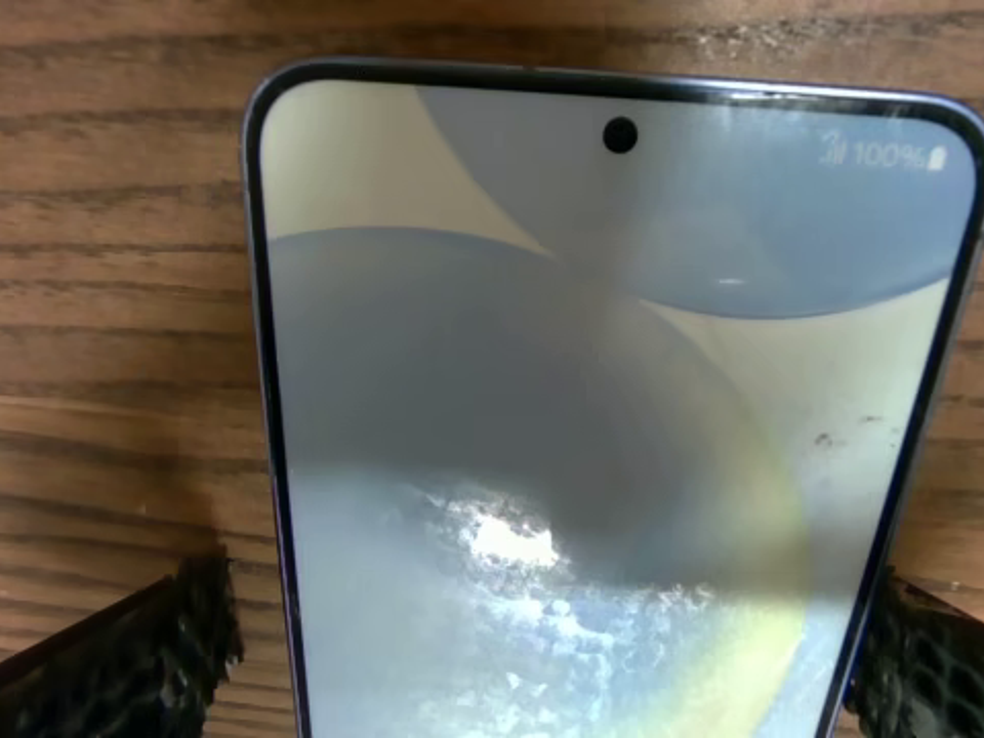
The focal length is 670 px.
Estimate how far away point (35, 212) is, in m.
0.076
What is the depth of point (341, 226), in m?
0.072
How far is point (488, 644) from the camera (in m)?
0.093
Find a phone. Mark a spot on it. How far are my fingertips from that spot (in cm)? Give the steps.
Where the fingertips would meet: pixel (534, 606), depth ~ 9.5 cm
Phone: pixel (613, 275), depth ~ 7.3 cm
Forward = object depth - fingertip depth = 7.3 - 9.5 = -2.2 cm
Right of the fingertips ~ 0.9 cm
Down from the fingertips ~ -4.4 cm
Distance = sqrt(forward**2 + right**2 + down**2) = sqrt((-2.2)**2 + 0.9**2 + (-4.4)**2) = 5.0 cm
